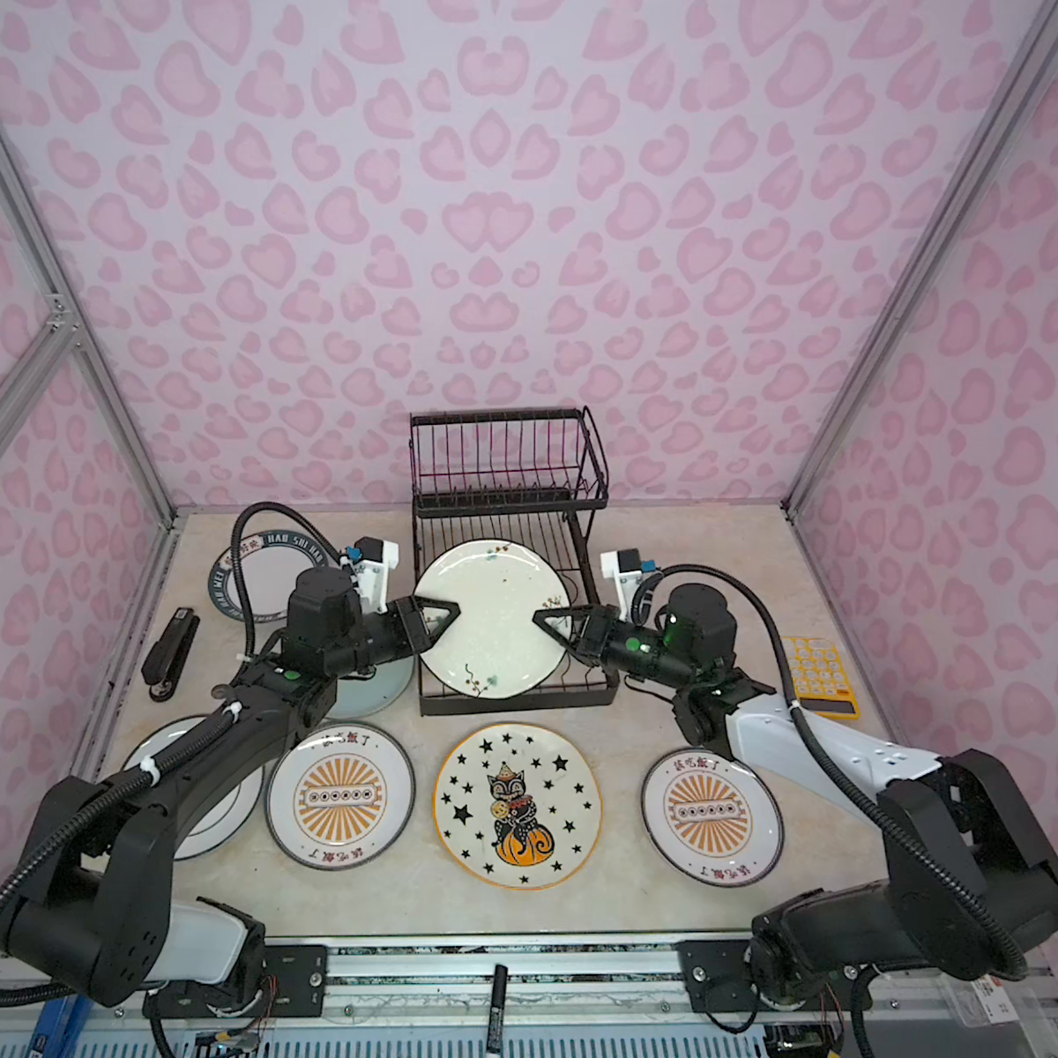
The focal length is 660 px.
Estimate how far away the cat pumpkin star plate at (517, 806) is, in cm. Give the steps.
Actual size ≈ 21.1 cm
Endpoints: (517, 723), (517, 888)
Apparent size = 888 - 723 = 165 px
Depth = focal length * actual size / apparent size = 660 * 21.1 / 165 = 84.4 cm
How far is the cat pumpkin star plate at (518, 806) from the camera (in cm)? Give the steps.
Actual size ≈ 22.0 cm
Endpoints: (434, 806), (602, 806)
Apparent size = 602 - 434 = 168 px
Depth = focal length * actual size / apparent size = 660 * 22.0 / 168 = 86.4 cm
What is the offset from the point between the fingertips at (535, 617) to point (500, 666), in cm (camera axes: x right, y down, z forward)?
-4.6, 5.7, -2.5
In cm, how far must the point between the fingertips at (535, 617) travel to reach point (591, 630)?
7.9
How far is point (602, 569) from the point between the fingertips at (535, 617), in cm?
10.1
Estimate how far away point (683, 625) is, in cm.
67.4
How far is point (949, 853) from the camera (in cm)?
43.6
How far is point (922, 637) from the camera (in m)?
0.960
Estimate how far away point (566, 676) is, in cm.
98.1
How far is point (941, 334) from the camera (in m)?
0.909
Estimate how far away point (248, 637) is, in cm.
70.9
